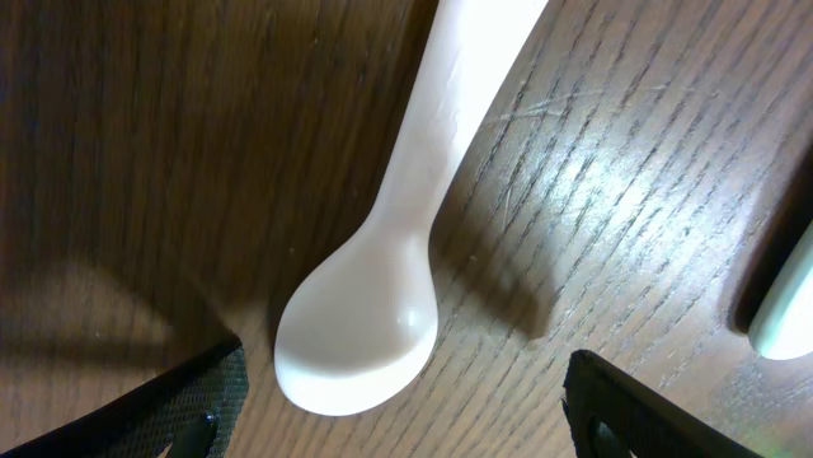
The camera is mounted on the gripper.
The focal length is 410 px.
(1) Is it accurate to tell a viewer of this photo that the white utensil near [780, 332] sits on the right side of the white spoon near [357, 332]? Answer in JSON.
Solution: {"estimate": "yes"}
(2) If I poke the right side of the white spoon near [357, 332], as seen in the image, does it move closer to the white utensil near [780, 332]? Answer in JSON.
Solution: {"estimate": "no"}
